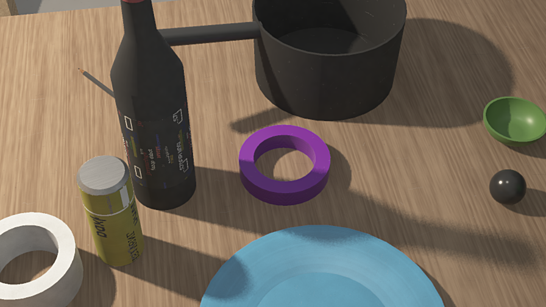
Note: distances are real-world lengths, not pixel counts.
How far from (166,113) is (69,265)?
0.617 feet

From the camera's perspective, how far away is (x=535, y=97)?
1034 mm

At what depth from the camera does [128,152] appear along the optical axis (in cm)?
84.5

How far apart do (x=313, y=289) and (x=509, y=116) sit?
37.6 cm

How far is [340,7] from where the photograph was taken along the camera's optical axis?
1.10m

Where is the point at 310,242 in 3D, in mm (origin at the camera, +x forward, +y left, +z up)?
(855, -42, -100)

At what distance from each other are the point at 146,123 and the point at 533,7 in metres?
0.68

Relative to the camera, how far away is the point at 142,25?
72.7 cm

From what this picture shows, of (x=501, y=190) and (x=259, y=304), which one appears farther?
(x=501, y=190)

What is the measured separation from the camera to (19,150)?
964 mm

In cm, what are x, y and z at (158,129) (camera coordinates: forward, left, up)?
(80.0, 12.1, 2.5)

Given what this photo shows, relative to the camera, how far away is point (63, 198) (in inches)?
35.92

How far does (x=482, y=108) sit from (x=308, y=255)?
0.34 meters

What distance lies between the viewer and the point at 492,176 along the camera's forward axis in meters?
0.94

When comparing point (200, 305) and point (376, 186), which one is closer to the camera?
point (200, 305)

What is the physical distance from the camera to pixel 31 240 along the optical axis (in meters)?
0.85

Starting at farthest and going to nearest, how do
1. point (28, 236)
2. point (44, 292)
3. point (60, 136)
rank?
point (60, 136)
point (28, 236)
point (44, 292)

